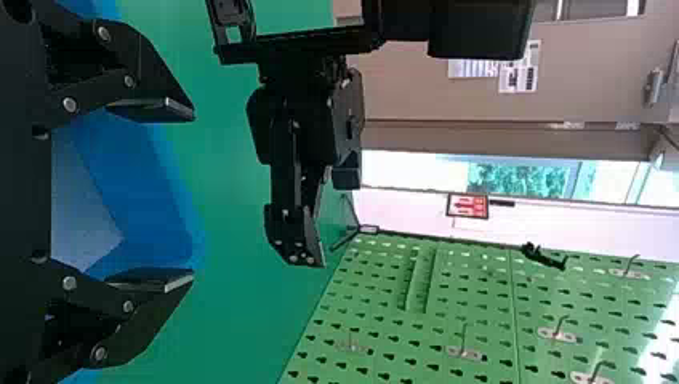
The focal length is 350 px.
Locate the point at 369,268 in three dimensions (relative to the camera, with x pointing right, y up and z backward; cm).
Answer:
(8.4, -22.0, -104.5)

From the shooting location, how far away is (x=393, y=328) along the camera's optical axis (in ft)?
2.786

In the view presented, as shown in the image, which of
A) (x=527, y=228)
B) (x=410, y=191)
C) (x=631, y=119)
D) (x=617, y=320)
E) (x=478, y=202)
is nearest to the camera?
(x=617, y=320)

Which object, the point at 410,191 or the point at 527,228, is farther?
the point at 410,191

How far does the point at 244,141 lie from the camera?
0.614 m

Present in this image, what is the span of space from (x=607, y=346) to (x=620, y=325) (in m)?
0.077

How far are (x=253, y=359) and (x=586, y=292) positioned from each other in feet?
2.727

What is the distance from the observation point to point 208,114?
0.529m

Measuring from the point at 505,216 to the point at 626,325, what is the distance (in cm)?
67.1

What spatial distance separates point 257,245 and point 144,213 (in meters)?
0.317

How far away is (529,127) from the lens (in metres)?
2.313

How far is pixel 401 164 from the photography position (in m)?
2.961

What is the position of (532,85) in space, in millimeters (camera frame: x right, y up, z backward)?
(1215, 698, -2180)

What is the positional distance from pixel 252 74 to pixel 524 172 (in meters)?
2.911

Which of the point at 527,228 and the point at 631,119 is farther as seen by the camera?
the point at 631,119

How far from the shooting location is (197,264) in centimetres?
36.6

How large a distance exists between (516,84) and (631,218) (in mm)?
1188

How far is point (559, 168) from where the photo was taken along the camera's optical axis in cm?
286.0

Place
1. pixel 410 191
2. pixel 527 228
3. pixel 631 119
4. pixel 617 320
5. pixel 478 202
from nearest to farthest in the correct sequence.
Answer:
pixel 617 320, pixel 527 228, pixel 478 202, pixel 410 191, pixel 631 119

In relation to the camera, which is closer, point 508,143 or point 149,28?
point 149,28

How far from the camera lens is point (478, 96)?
2325 millimetres

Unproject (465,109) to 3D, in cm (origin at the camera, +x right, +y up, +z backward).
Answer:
(85.7, 59.4, -238.6)

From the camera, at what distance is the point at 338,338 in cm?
84.6
